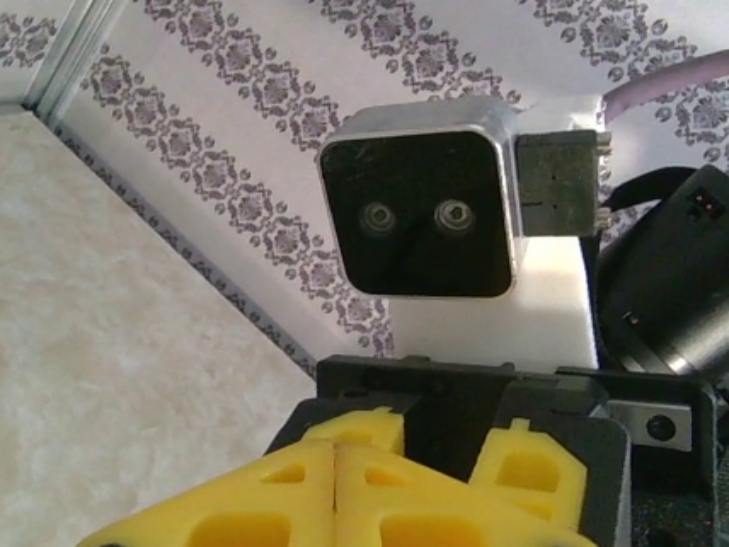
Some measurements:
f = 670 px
Give me the range from the camera to the spot at (252, 529).
[a] 13 cm
[b] 24 cm
[c] 7 cm
[d] 4 cm
Answer:
[c]
Identify whichever of the spot at (40, 11) and the spot at (540, 302) lies farther from the camera.
[a] the spot at (540, 302)
[b] the spot at (40, 11)
Answer:
[b]
Range to the spot at (34, 79)?
[a] 468 cm
[b] 144 cm
[c] 80 cm
[d] 260 cm
Answer:
[c]
Which is the closer of the two, the spot at (193, 503) or the spot at (312, 370)?
[a] the spot at (312, 370)
[b] the spot at (193, 503)
Answer:
[b]
